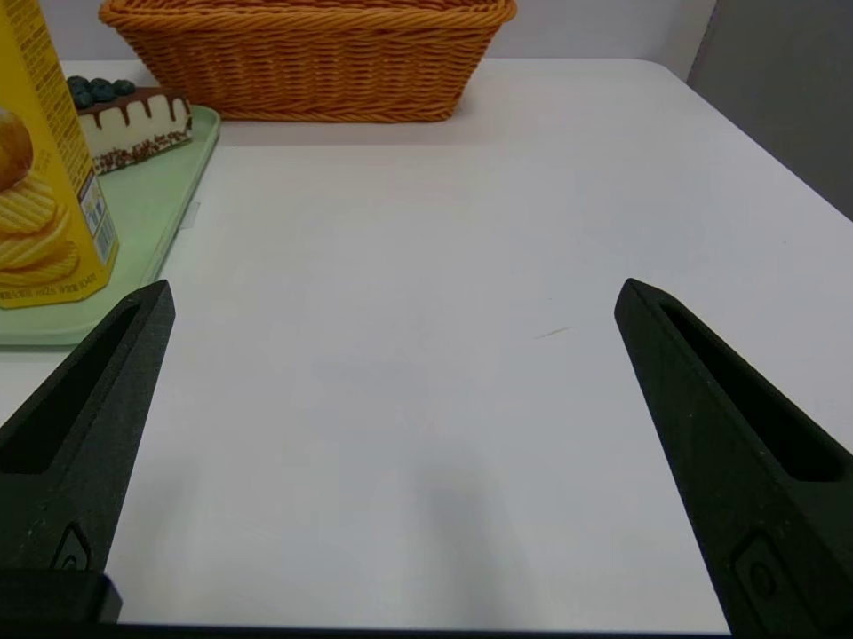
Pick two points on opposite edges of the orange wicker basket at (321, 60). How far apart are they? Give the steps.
Real size ~ 24.5 cm
Edges: (142, 61), (479, 61)
Size in the image = 479 - 142 = 337 px
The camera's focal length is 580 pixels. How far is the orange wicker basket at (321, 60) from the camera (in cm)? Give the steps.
Distance from the camera = focal length * real size / size in the image = 580 * 24.5 / 337 = 42.2 cm
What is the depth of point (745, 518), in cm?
7.6
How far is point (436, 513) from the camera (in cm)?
20.2
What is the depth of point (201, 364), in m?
0.260
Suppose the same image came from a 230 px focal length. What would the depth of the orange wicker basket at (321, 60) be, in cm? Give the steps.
Distance from the camera = focal length * real size / size in the image = 230 * 24.5 / 337 = 16.7 cm
